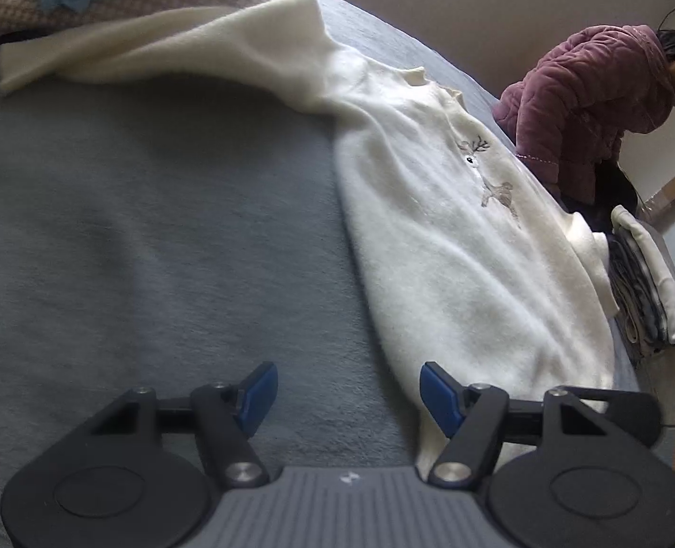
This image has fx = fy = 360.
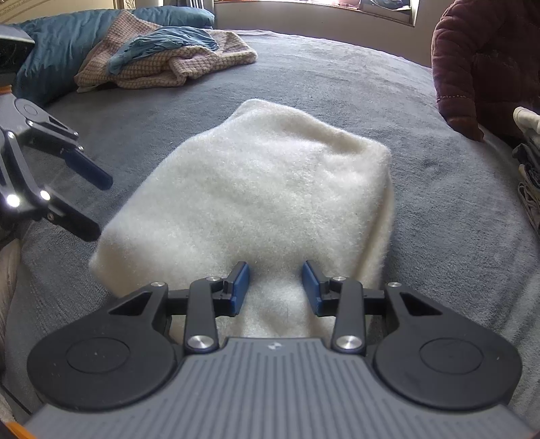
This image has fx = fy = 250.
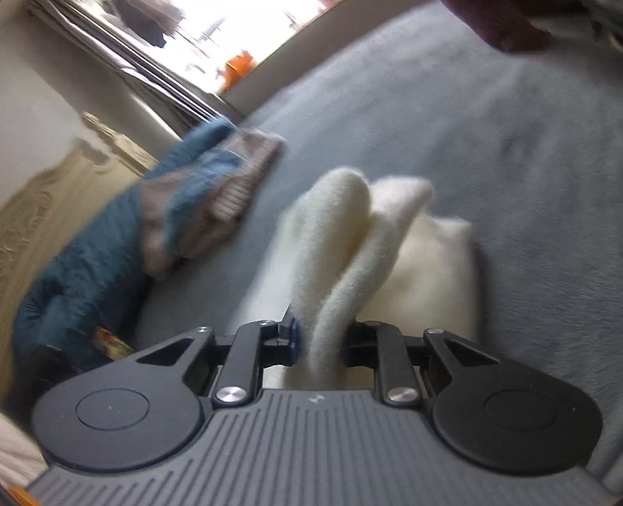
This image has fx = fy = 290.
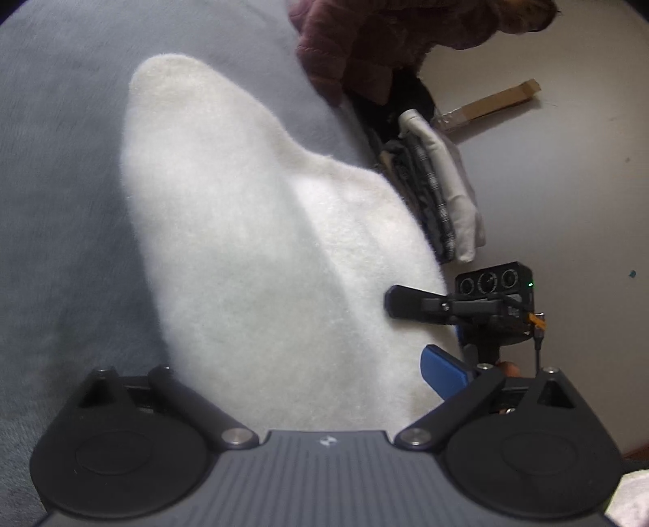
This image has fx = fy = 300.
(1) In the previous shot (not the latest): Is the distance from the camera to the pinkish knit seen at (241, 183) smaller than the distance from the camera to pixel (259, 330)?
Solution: No.
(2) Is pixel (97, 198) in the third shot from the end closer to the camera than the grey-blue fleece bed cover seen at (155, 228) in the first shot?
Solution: No.
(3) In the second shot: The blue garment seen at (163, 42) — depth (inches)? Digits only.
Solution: 17.9
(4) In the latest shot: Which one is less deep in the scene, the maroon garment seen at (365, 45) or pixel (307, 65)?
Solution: pixel (307, 65)
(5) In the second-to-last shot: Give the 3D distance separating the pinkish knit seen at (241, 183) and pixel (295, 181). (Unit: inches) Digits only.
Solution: 6.5
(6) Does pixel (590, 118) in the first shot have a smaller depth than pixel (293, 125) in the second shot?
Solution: No.
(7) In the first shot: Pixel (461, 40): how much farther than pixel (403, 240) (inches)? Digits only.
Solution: 42.3
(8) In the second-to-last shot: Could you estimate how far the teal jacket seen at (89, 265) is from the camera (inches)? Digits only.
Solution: 30.2
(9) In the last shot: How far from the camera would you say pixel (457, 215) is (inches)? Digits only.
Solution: 18.4
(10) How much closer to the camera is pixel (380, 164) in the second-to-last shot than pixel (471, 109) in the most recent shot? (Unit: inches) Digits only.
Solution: 39.8
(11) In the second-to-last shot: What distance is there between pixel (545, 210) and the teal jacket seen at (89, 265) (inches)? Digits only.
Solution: 44.2
